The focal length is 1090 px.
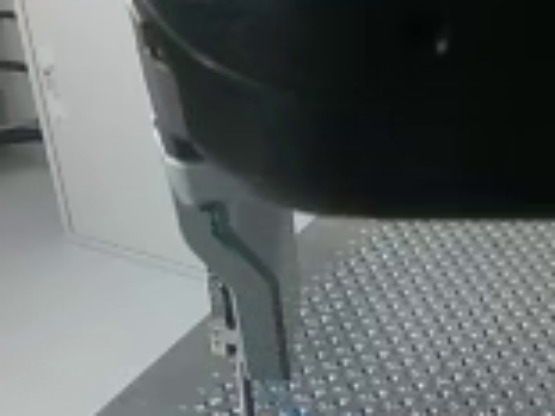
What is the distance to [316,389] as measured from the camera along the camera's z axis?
2.473 ft

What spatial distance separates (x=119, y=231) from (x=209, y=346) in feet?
4.587

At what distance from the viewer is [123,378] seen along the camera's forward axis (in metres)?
1.887

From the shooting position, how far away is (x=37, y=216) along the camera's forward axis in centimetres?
237.8

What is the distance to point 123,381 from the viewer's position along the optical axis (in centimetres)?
188.2

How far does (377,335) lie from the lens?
804 millimetres

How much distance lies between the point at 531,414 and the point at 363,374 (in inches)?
4.83

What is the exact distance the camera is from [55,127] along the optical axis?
2.133 metres

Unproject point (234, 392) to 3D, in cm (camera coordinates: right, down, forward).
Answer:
(-3.0, 12.8, 75.7)

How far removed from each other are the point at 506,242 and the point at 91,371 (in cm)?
115.1

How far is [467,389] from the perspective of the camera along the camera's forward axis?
742mm

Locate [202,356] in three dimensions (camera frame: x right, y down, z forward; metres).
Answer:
(-0.054, 0.108, 0.795)

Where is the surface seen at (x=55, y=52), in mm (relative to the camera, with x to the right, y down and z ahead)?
(-392, -276, 2033)

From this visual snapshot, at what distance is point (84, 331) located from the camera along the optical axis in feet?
6.593

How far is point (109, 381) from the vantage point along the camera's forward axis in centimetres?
188.3

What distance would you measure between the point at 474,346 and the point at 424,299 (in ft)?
0.230
